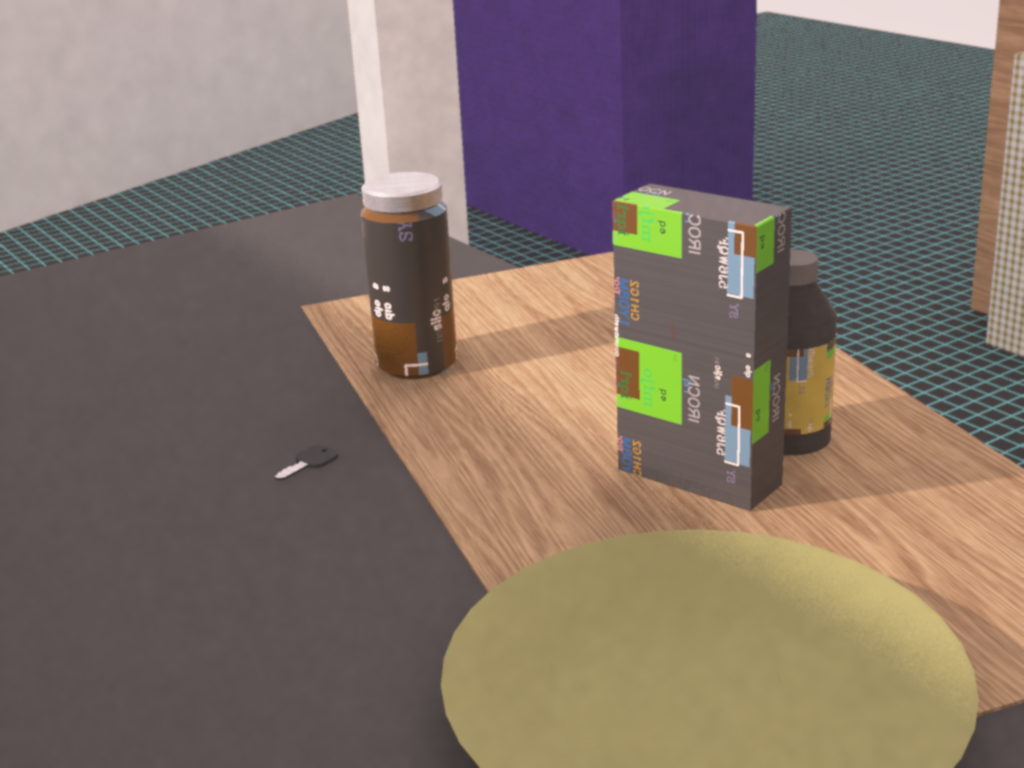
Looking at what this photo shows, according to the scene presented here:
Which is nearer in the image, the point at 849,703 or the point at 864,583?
the point at 849,703

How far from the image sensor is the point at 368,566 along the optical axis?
0.801 m

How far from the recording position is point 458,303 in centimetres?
116.4

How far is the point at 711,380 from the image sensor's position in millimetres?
814

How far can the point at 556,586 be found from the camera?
73.7cm

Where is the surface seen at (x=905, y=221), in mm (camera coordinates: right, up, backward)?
(1108, 458, -3942)

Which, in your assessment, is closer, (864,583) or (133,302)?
(864,583)

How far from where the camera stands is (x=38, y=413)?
101.3cm

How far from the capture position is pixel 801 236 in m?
3.871

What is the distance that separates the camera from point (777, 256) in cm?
78.4

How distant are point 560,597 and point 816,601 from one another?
0.433 feet

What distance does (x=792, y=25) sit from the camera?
6.590 m

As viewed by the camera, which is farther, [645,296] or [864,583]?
[645,296]

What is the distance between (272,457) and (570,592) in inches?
11.00

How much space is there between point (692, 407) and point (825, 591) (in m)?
0.152

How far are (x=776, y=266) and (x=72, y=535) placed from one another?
1.474 feet

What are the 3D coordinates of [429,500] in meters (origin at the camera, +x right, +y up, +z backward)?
(-0.051, -0.072, -0.864)
